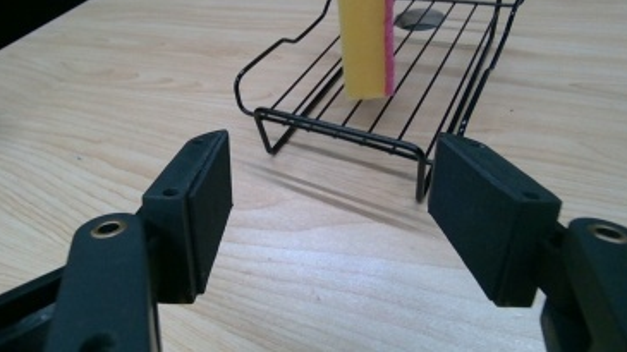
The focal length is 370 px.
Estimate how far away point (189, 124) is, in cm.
31.5
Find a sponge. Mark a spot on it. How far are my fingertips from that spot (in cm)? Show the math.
Where the fingertips would meet: pixel (329, 167), depth ≈ 11.2 cm
Sponge: pixel (370, 33), depth ≈ 20.6 cm
Forward = object depth − fingertip depth = 20.6 − 11.2 = 9.4 cm
Right of the fingertips ≈ 3.0 cm
Down from the fingertips ≈ -6.8 cm
Distance = √(forward² + right² + down²) = √(9.4² + 3.0² + (-6.8)²) = 12.0 cm
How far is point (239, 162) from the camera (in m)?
0.270
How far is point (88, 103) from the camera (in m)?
0.374
